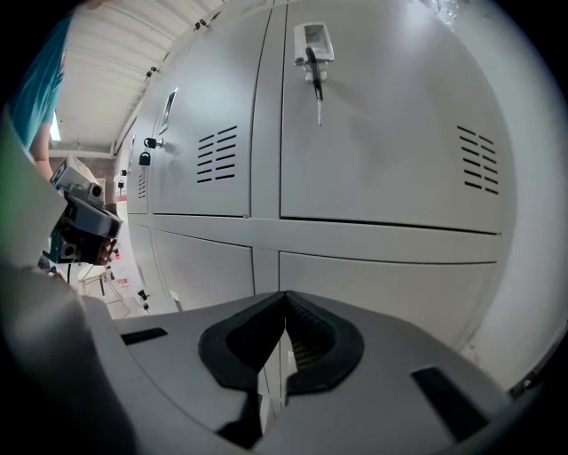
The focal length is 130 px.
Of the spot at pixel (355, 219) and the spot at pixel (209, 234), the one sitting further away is the spot at pixel (209, 234).
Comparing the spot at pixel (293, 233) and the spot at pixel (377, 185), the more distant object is the spot at pixel (293, 233).
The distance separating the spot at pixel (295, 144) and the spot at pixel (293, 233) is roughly 3.1 inches.
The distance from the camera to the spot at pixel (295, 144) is 4.2 inches.
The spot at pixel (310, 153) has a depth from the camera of 4.1 inches.
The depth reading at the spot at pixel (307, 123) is 3.9 inches.
